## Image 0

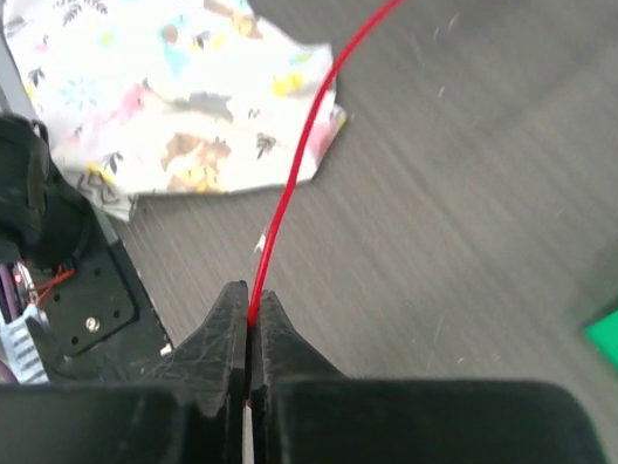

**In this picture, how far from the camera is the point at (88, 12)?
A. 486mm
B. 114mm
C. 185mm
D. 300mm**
A. 486mm

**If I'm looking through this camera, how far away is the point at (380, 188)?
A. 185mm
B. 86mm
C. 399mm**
C. 399mm

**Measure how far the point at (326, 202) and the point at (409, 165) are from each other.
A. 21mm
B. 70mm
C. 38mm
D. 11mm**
B. 70mm

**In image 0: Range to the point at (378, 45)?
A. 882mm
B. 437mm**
B. 437mm

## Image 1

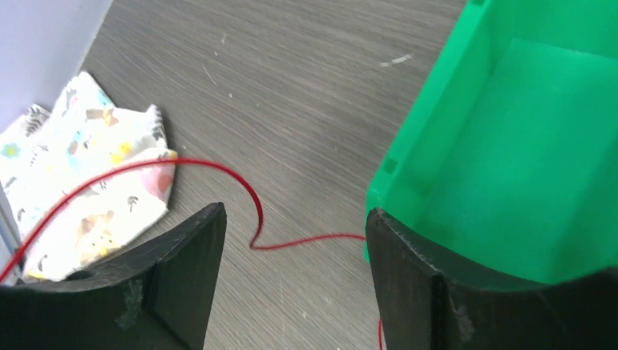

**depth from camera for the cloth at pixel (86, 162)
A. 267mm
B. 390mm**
B. 390mm

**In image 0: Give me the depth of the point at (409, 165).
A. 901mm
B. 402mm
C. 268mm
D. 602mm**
B. 402mm

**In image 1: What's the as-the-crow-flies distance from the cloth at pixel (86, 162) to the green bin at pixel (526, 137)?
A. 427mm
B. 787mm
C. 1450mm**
A. 427mm

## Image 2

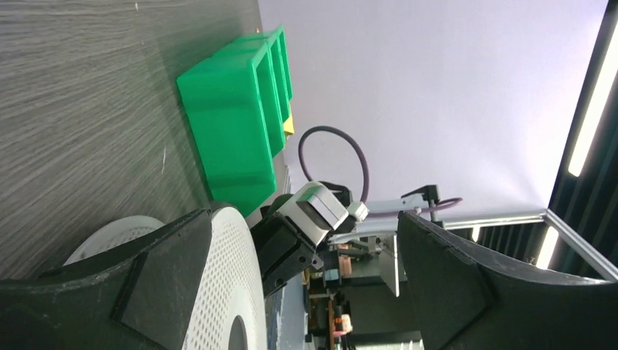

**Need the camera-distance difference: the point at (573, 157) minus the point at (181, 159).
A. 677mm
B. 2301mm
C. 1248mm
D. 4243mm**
B. 2301mm

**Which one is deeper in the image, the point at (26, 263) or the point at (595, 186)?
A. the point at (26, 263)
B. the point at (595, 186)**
B. the point at (595, 186)

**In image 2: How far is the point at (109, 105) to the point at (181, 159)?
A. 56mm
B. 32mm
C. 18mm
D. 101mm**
D. 101mm

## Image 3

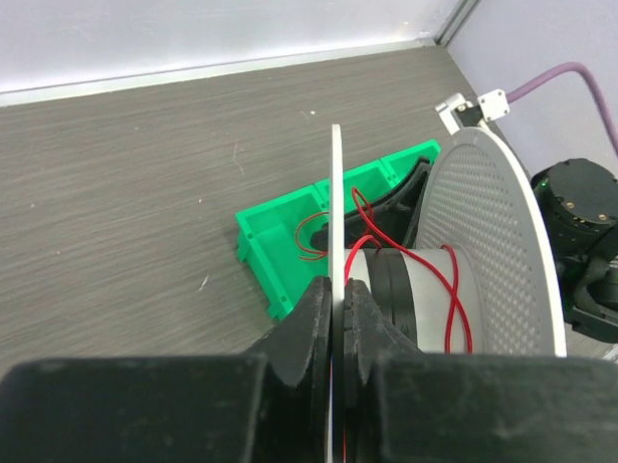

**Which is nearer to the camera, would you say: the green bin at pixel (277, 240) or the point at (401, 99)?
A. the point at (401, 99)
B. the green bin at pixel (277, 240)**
B. the green bin at pixel (277, 240)

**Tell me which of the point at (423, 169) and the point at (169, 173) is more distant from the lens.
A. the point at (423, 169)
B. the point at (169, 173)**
B. the point at (169, 173)

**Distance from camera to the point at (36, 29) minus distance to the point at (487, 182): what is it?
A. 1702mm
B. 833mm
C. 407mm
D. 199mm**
C. 407mm

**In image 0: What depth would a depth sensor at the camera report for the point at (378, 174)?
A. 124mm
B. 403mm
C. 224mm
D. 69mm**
B. 403mm

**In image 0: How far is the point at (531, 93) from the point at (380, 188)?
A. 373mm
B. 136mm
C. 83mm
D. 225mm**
B. 136mm

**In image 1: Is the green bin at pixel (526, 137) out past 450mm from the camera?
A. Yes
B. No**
B. No

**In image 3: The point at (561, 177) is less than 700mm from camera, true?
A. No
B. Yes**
B. Yes

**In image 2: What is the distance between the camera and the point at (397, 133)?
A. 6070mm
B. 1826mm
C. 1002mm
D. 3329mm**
C. 1002mm

